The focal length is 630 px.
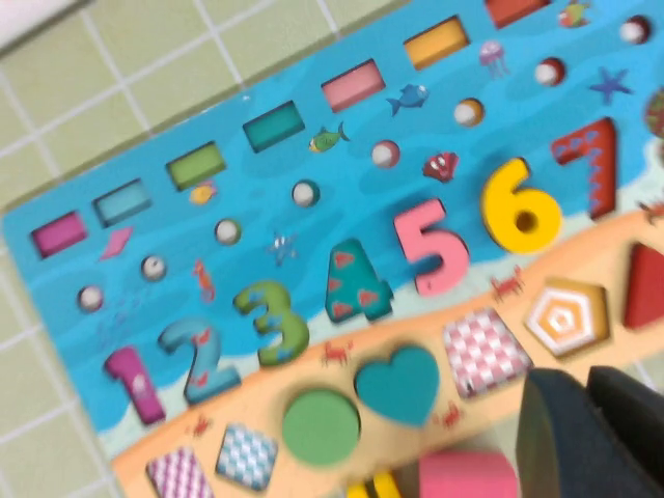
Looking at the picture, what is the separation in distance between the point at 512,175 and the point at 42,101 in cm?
21.2

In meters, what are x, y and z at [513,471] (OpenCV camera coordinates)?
(0.070, 0.085, 0.250)

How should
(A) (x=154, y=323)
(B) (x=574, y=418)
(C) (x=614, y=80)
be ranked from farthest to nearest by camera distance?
(A) (x=154, y=323), (C) (x=614, y=80), (B) (x=574, y=418)

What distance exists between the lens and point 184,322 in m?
0.283

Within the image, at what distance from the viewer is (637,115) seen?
263 millimetres

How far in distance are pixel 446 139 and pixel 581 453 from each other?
0.203 metres

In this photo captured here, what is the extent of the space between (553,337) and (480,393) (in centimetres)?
3.9

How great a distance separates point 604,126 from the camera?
0.264m

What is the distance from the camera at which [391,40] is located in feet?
0.891

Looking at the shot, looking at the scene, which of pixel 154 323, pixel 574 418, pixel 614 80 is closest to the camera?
pixel 574 418

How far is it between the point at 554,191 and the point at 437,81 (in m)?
0.068

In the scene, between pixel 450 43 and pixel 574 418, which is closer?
pixel 574 418

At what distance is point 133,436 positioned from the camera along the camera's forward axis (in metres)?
0.287

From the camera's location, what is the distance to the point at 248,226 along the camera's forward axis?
27.9 cm

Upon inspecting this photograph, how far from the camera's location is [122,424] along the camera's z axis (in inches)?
11.30

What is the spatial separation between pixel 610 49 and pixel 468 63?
0.058 m

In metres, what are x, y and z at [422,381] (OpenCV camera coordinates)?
(0.038, 0.054, 0.268)

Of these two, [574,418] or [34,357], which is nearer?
[574,418]

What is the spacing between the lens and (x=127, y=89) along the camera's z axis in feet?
0.943

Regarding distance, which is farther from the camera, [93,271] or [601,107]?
[93,271]

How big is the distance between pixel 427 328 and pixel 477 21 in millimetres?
132

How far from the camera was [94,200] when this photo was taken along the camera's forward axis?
0.286m

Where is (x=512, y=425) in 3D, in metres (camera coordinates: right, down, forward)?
(0.077, 0.074, 0.276)
